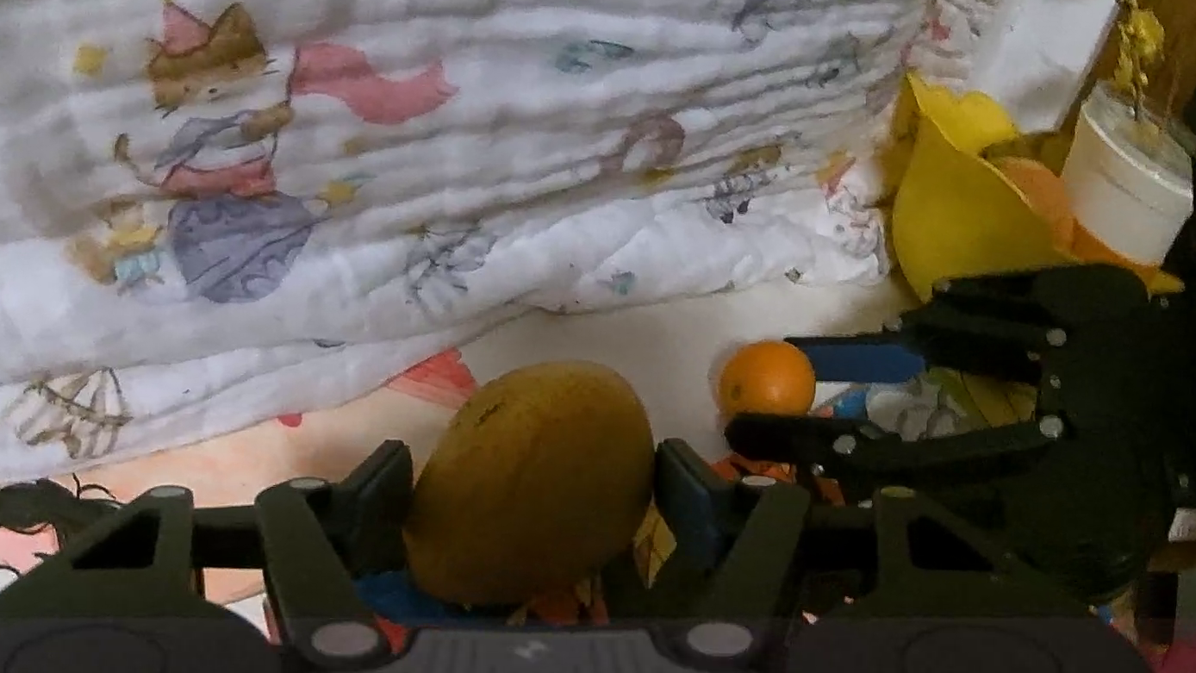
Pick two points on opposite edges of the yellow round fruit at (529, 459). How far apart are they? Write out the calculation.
True size ≈ 5.5 cm
Endpoints: (529, 367), (529, 599)
Size in pixels = 599 - 367 = 232 px
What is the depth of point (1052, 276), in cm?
17.0
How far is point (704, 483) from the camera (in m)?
0.119
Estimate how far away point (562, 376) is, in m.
0.148
